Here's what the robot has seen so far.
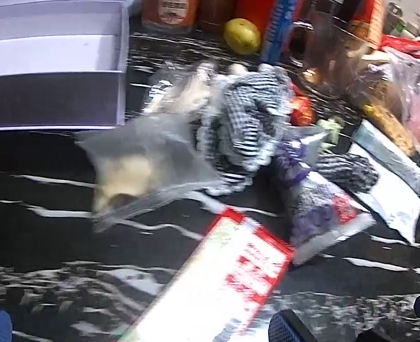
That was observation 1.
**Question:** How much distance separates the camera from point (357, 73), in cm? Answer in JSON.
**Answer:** {"estimate_cm": 41.3}

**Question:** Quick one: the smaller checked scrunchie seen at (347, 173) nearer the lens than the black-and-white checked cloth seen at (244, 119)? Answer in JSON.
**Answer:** {"estimate": false}

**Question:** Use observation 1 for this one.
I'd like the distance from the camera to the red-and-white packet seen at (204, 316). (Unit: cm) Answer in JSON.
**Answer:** {"estimate_cm": 16.3}

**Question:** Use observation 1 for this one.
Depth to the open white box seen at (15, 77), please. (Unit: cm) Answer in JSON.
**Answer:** {"estimate_cm": 20.5}

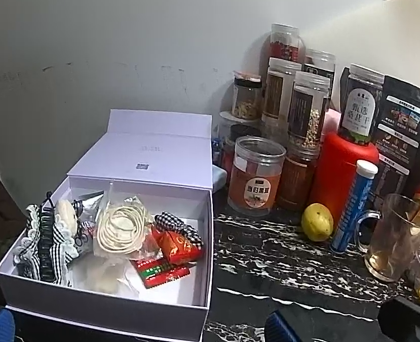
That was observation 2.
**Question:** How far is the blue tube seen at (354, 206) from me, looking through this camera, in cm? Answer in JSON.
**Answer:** {"estimate_cm": 42.4}

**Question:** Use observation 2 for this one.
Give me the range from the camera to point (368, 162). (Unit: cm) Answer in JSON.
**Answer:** {"estimate_cm": 41.7}

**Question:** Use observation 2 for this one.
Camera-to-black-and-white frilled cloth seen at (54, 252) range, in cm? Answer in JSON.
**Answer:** {"estimate_cm": 29.6}

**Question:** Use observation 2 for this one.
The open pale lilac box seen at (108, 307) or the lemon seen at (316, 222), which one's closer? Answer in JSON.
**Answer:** {"estimate": "open pale lilac box"}

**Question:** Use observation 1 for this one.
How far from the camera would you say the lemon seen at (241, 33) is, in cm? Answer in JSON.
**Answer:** {"estimate_cm": 42.1}

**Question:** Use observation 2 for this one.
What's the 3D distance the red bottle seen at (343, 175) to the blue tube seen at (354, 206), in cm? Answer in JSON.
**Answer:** {"estimate_cm": 5.6}

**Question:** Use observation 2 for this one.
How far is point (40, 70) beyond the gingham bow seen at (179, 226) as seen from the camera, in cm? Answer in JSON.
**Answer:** {"estimate_cm": 27.3}

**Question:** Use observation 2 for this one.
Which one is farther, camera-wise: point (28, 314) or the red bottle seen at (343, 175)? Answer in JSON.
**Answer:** {"estimate": "red bottle seen at (343, 175)"}

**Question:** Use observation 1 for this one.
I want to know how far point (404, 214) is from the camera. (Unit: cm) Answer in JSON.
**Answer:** {"estimate_cm": 30.3}

